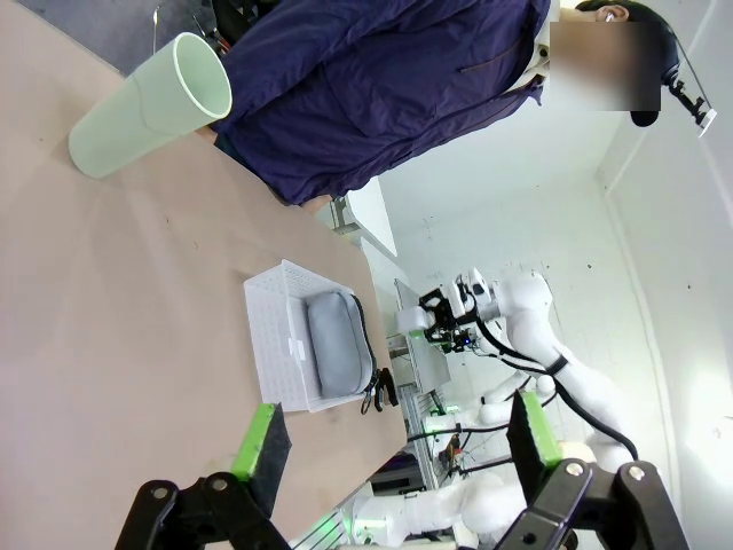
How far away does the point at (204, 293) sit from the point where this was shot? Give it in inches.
19.5 in
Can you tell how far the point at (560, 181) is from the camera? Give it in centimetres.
335.5 cm
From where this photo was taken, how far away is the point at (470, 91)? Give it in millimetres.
639 mm
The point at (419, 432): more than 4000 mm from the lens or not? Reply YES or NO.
NO
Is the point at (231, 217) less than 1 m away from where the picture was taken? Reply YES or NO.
YES
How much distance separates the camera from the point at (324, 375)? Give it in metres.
0.705 m
